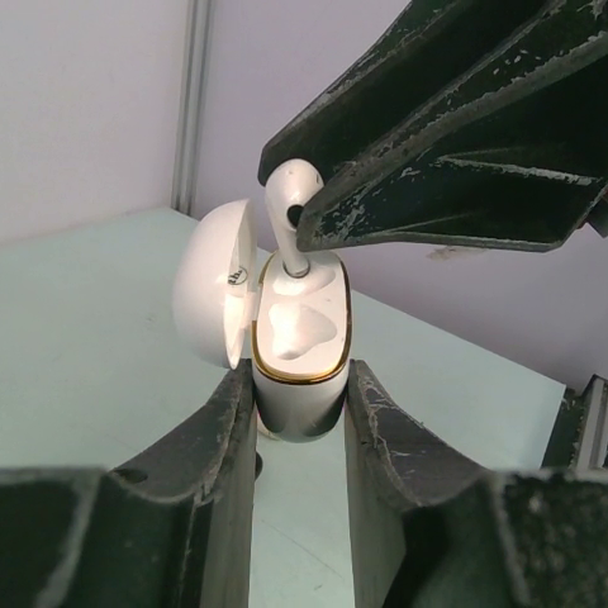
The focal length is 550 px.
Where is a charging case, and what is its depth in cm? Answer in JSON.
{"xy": [294, 310], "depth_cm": 12.8}
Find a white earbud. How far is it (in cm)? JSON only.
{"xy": [294, 183], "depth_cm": 12.9}
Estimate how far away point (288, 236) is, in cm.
13.4
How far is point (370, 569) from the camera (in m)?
0.085
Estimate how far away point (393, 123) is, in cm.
13.6
